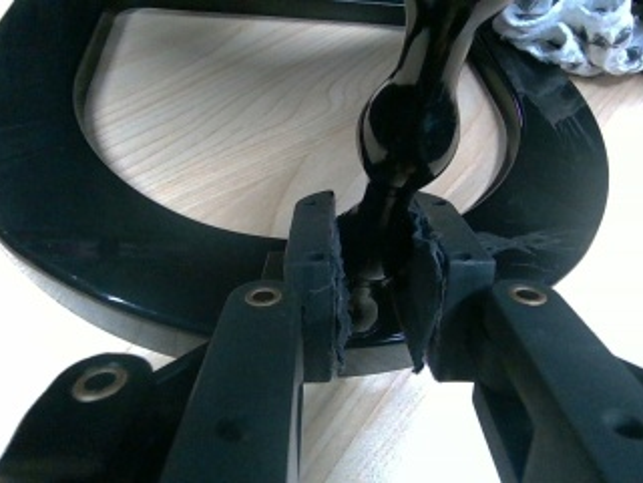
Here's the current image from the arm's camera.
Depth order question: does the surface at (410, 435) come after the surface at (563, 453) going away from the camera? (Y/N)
Y
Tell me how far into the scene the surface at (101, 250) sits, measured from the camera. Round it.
Looks like 12 cm.
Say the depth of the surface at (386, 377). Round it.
Somewhere near 13 cm.
